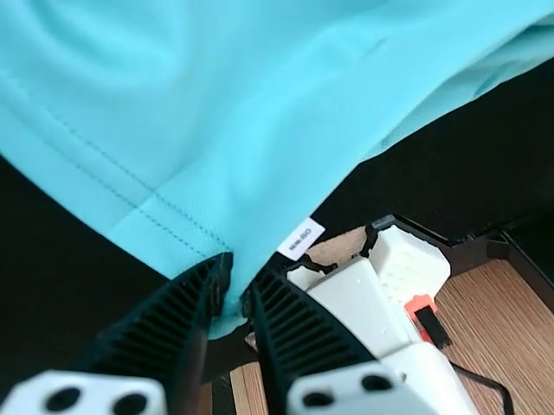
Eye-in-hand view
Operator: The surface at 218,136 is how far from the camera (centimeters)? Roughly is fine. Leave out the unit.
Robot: 14
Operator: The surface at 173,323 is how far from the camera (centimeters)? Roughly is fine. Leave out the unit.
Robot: 9
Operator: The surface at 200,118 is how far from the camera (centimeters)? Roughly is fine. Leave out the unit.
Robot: 14
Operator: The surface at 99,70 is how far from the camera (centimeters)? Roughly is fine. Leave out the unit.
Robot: 12
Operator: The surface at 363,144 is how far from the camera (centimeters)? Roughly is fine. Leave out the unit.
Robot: 13
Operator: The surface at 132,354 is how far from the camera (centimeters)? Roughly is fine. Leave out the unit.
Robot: 8
